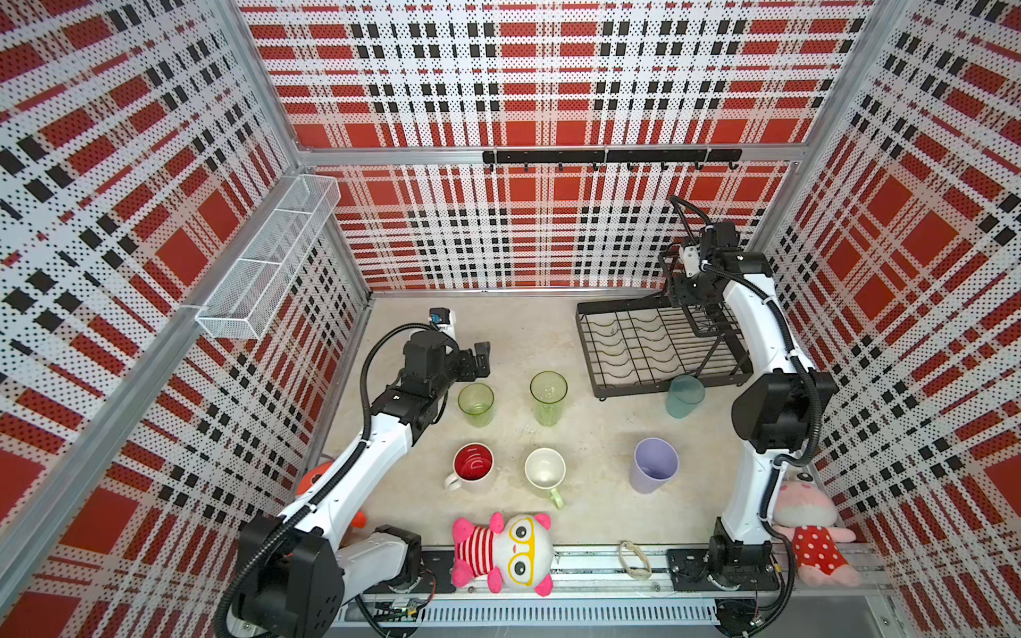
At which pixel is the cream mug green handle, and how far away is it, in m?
(545, 469), 0.871 m
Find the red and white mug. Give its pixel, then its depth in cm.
(473, 462), 86.6 cm
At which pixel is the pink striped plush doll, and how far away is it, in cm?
(517, 552), 70.0 cm
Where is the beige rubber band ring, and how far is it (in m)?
(645, 573), 0.730 m
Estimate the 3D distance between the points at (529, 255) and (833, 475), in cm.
93.8
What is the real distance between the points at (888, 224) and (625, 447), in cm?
69.1
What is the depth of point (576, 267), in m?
1.24
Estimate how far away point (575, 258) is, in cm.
120.7
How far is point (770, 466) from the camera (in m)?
0.58
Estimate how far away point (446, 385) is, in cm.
67.8
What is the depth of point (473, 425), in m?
0.95
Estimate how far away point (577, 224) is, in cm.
110.5
